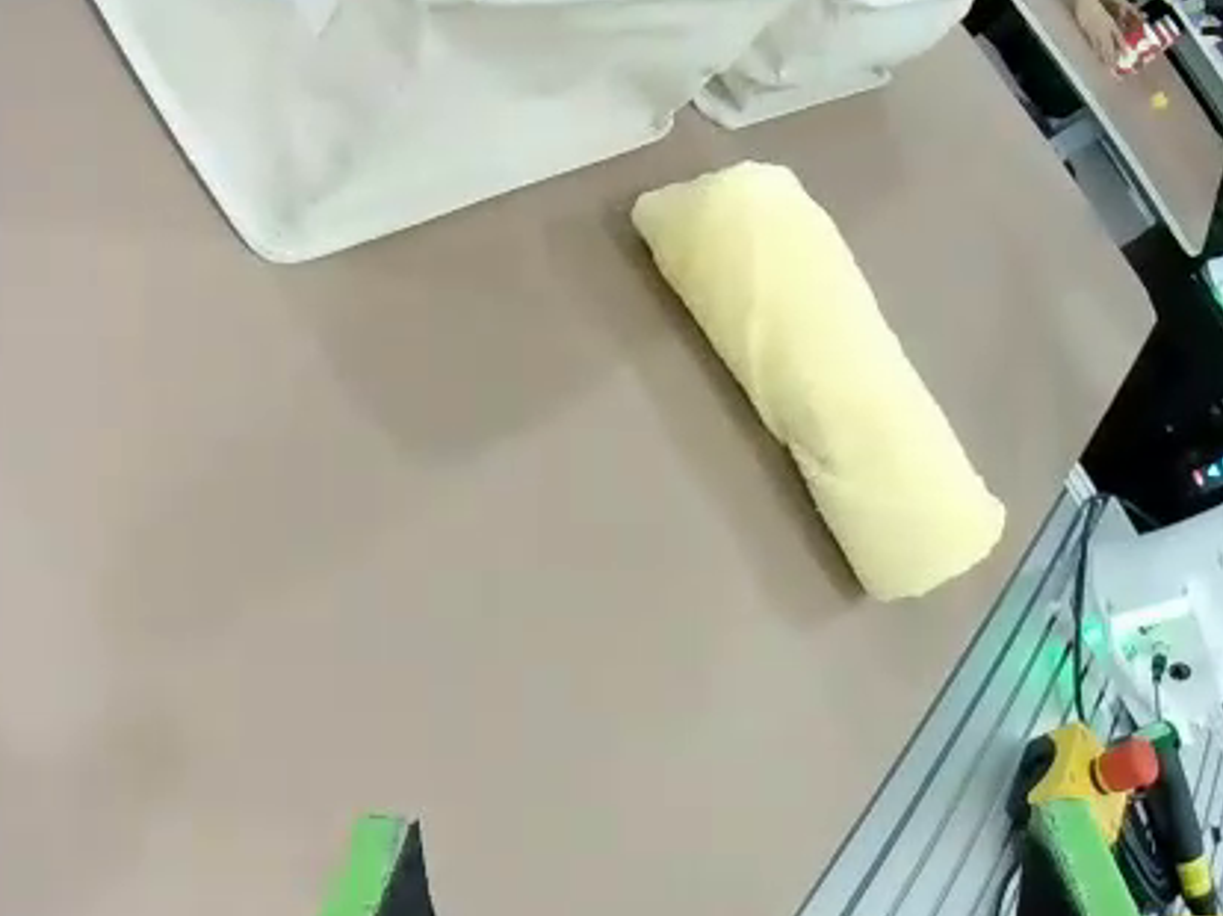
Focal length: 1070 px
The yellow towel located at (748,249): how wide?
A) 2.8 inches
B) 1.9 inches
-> A
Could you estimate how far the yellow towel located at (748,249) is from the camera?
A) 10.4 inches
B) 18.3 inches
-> B
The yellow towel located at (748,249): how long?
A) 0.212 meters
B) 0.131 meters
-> A
